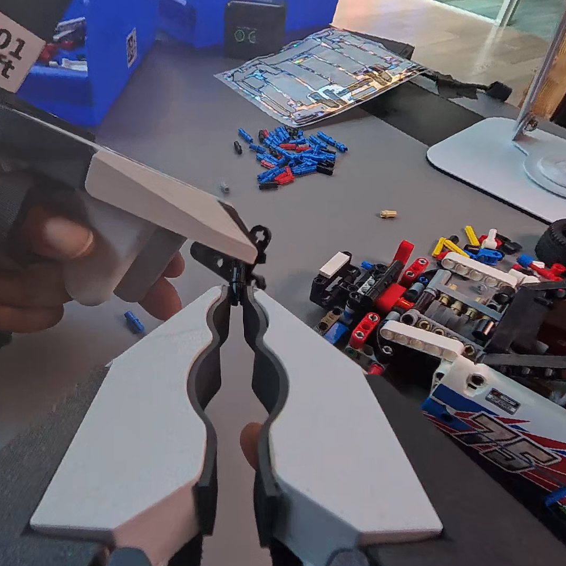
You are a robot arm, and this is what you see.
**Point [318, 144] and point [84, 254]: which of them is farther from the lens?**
point [318, 144]

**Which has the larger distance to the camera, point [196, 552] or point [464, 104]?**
point [464, 104]

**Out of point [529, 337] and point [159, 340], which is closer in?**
point [159, 340]

